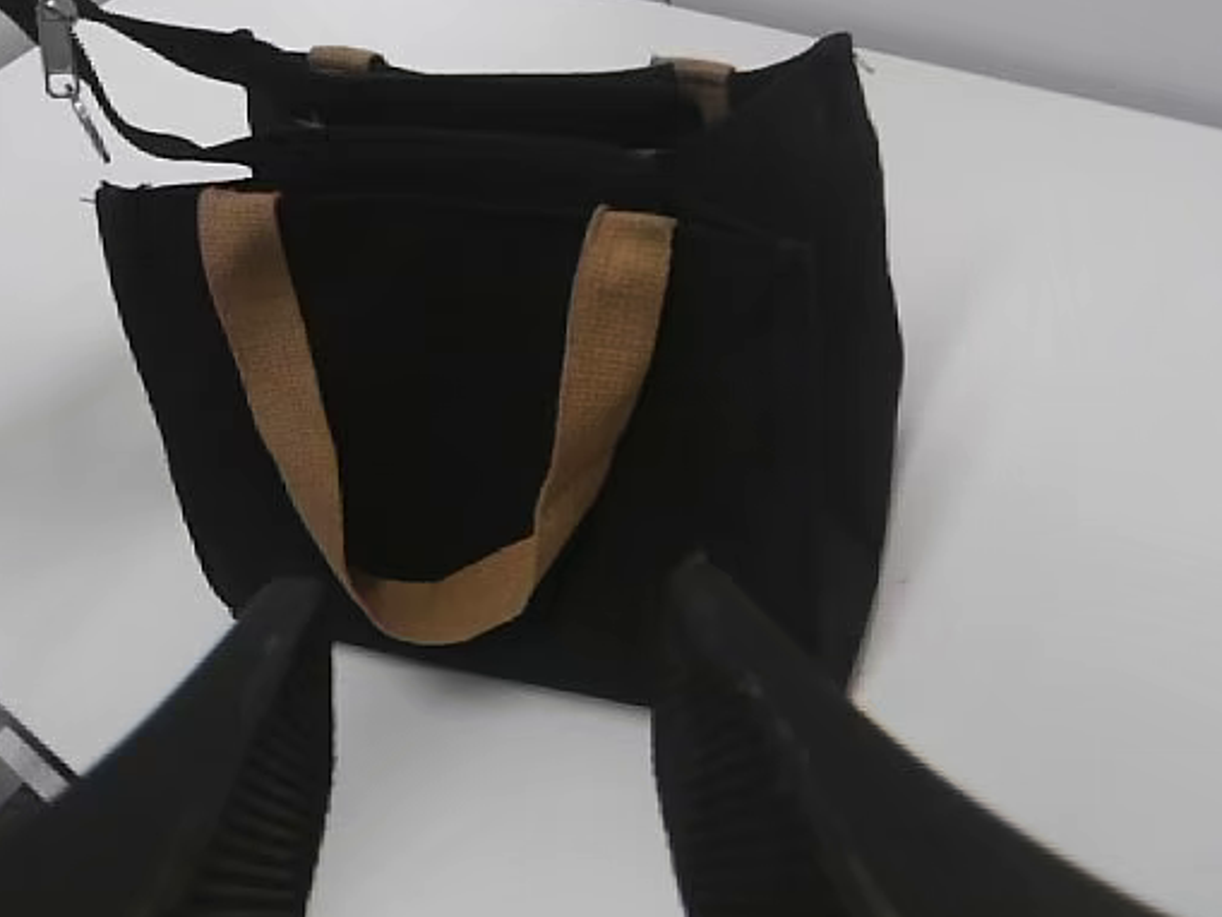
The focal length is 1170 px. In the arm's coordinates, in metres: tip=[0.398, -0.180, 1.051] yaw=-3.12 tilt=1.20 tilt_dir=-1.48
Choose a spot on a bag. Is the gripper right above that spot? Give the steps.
Bag: at (743, 373)
Spot straight below the gripper: below the picture
Offset right in the picture ~ 0.053 m
Offset up in the picture ~ 0.183 m
Picture right, in the arm's axes = (cos(yaw), sin(yaw)) = (cos(-3.12), sin(-3.12)) = (-1.000, -0.022)
Picture up, in the arm's axes = (-sin(yaw), cos(yaw)) = (0.022, -1.000)
Move = offset right * picture right + offset up * picture up = 0.053 * (-1.000, -0.022) + 0.183 * (0.022, -1.000) = (-0.049, -0.184) m
Target = tip + move = (0.398, -0.180) + (-0.049, -0.184) = (0.349, -0.364) m
Length of the move = sqrt((-0.049)**2 + (-0.184)**2) = 0.190 m
Lined up (within 0.02 m)? 0.190 >= 0.02, so no
